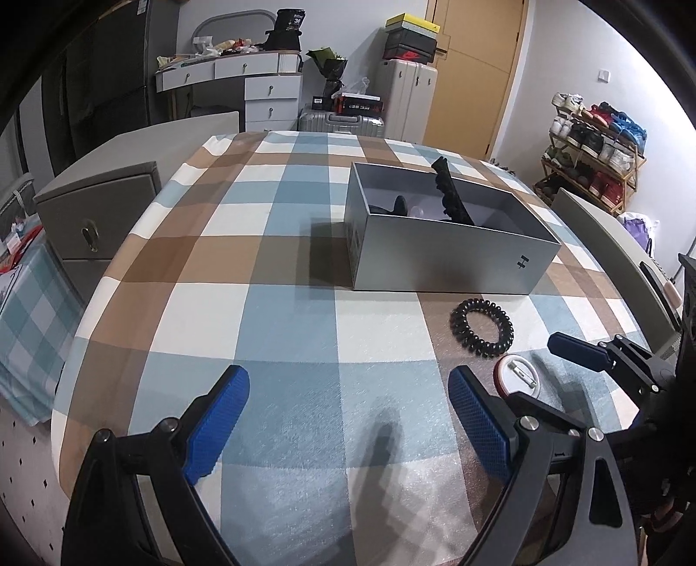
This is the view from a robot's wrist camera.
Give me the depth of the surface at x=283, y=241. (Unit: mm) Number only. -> 228
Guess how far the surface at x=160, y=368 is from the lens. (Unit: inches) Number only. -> 5.2
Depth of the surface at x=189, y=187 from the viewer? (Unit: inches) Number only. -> 11.4
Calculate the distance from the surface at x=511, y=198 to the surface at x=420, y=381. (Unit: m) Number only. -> 0.225
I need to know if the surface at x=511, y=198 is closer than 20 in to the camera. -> Yes
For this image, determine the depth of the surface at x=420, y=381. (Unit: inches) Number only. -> 6.1
